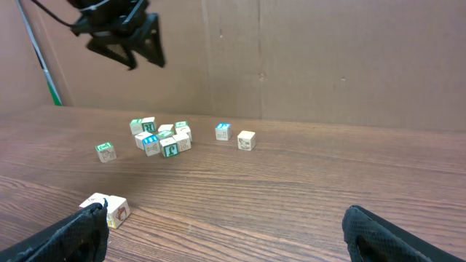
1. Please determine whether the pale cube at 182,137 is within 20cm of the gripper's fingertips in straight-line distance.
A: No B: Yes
A
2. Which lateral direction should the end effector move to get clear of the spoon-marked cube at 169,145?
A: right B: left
A
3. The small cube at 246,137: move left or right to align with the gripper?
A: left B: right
A
